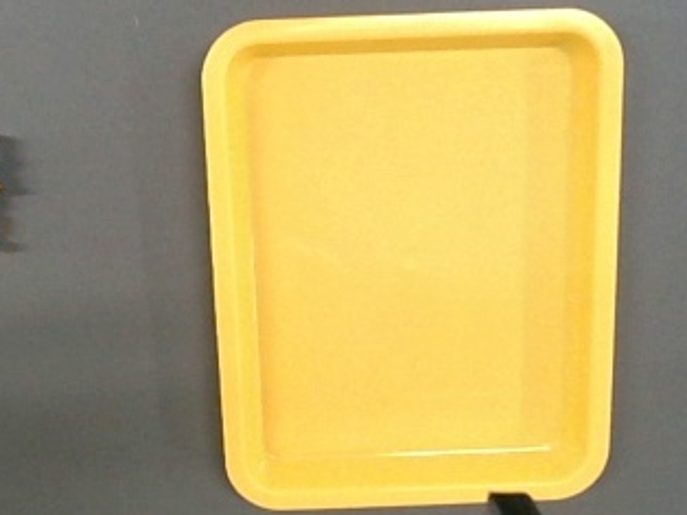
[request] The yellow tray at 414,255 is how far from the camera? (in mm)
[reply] 584 mm
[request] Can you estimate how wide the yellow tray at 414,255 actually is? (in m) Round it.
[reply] 0.27 m
